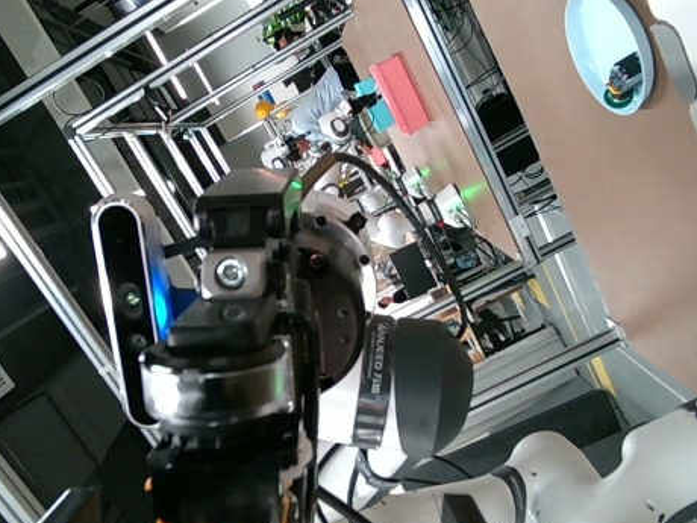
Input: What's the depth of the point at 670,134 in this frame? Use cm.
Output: That's 81.8 centimetres.
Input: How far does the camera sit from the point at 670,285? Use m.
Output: Roughly 1.049 metres from the viewpoint.
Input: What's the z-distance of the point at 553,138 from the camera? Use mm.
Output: About 1243 millimetres from the camera.
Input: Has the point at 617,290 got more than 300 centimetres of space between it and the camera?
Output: No.
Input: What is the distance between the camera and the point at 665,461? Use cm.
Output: I'd estimate 74.8 centimetres.
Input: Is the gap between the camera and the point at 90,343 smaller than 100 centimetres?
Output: No.
